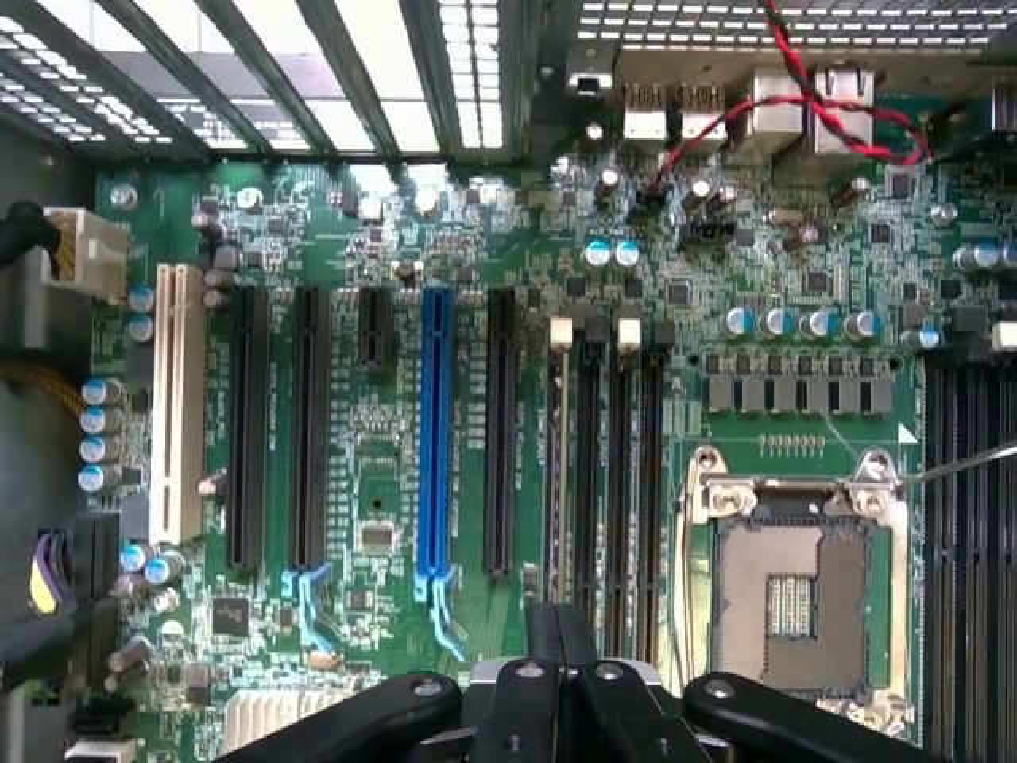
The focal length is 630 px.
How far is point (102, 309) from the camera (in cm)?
20.7
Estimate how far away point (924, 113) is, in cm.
20.1
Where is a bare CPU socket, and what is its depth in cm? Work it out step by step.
Position in the image: (790, 595)
Endpoints: (716, 607), (862, 609)
Span in pixels = √((862 - 716)² + (609 - 607)²) = 146 px
Real span ≈ 4.8 cm
Distance = focal length × real span / span in pixels = 630 × 4.8 / 146 = 20.7 cm
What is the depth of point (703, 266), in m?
0.208
